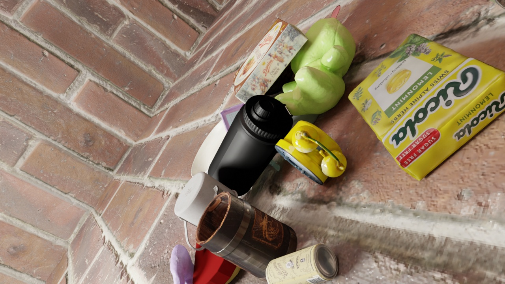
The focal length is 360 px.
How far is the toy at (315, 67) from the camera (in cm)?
60.2
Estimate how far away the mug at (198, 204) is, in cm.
57.6
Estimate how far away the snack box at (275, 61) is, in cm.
64.0
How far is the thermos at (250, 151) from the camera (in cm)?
58.9
